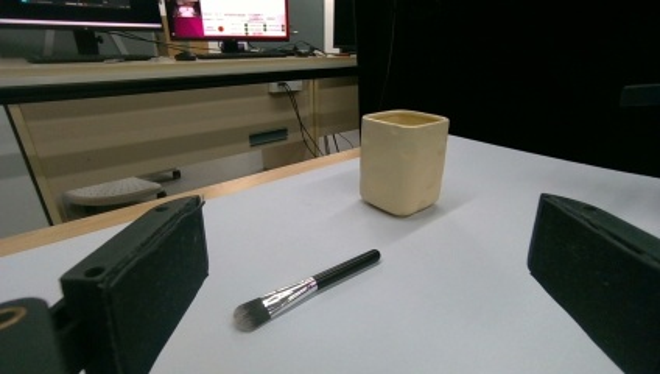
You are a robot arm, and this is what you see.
Which direction, right or left from the camera's perspective, does the silver ferrule near (277, 299) travel if someone pushes it directly away from the cup near (403, 136)?
=> left
Suppose a calibration error shifted a marker from the cup near (403, 136) to the black brush near (256, 312). In which direction is the shift, left or right?
=> left
If someone viewed this photo upside down, would the silver ferrule near (277, 299) look higher than the cup near (403, 136) to them?
=> yes
